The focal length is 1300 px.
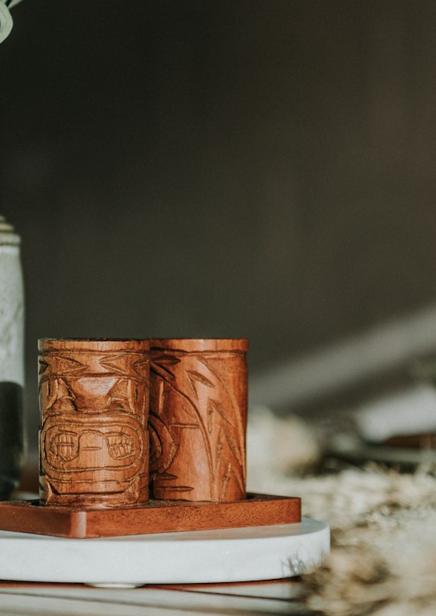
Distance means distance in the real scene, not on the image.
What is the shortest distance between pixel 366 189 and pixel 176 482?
2321 millimetres

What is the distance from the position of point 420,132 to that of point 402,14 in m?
0.28

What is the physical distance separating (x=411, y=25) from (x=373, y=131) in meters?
0.26

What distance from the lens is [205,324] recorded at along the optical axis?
10.3 ft

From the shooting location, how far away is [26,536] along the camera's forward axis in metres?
0.71

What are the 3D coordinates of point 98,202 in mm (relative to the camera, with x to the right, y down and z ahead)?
(-302, -267, 3282)

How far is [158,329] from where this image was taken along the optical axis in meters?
3.20

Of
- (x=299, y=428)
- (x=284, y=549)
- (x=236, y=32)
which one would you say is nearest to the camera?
(x=284, y=549)

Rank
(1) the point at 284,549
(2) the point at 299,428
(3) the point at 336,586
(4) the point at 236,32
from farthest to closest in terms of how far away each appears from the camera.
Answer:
(4) the point at 236,32
(2) the point at 299,428
(1) the point at 284,549
(3) the point at 336,586

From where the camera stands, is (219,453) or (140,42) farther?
(140,42)

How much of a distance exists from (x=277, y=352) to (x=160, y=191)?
0.50 m

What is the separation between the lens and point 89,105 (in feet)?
10.9

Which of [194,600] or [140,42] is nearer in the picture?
[194,600]

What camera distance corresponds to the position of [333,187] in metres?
3.03

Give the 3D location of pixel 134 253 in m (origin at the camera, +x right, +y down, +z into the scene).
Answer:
(-0.21, -0.14, 3.25)

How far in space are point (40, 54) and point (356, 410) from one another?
4.08 feet

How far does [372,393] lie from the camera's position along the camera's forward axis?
300cm

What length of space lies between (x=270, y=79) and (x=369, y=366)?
719 mm

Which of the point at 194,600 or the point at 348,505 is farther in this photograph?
the point at 348,505

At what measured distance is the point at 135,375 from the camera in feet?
2.37

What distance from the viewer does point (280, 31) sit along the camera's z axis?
3.09 meters

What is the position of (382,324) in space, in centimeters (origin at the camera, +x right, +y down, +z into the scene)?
(38, 4, 299)

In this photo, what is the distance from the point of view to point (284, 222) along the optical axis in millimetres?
3081
